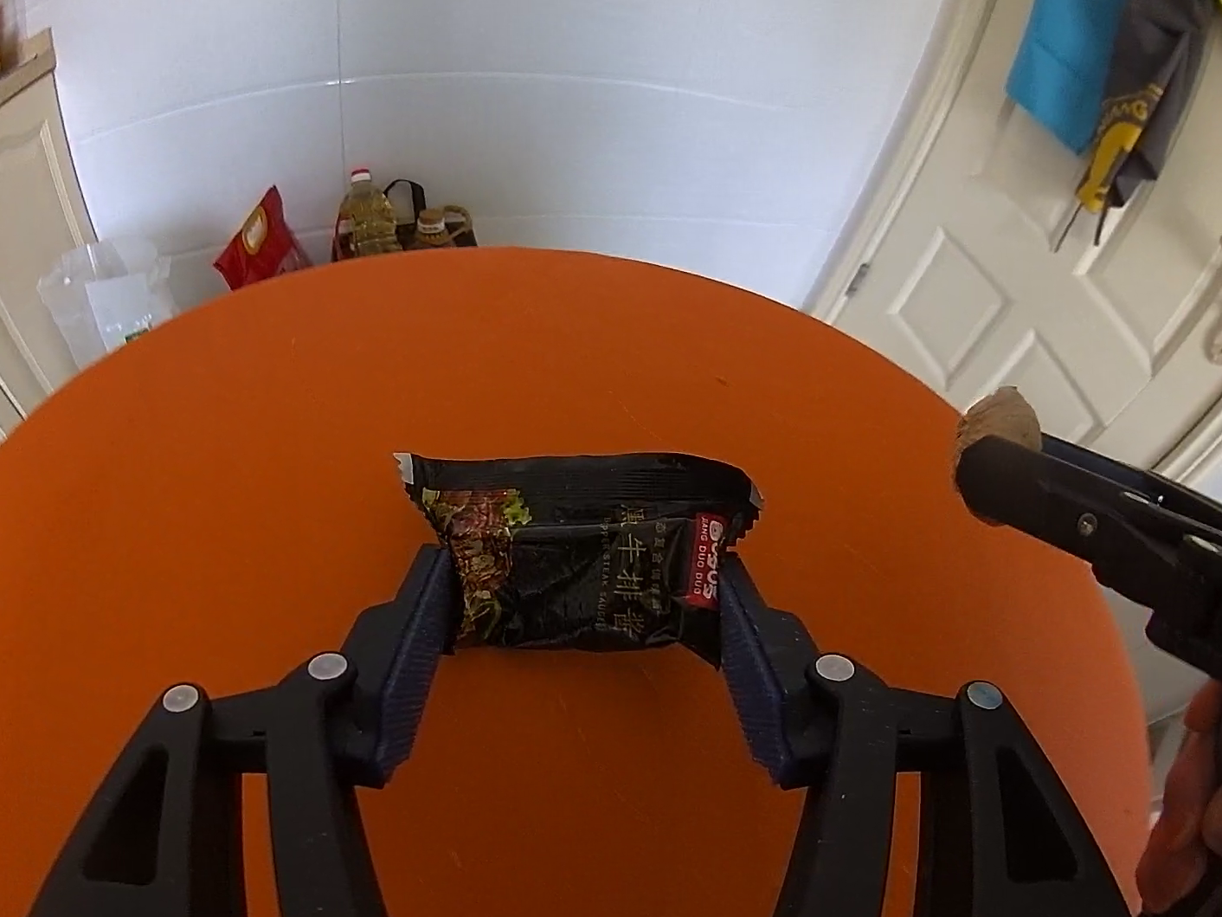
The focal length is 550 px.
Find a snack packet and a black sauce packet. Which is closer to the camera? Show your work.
Snack packet: at (266, 251), depth ~ 75.9 cm
Black sauce packet: at (569, 552), depth ~ 11.6 cm
Comparison: 11.6 < 75.9
Answer: black sauce packet
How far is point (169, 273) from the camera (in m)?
0.750
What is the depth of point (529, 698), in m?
0.121
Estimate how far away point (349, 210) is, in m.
0.760
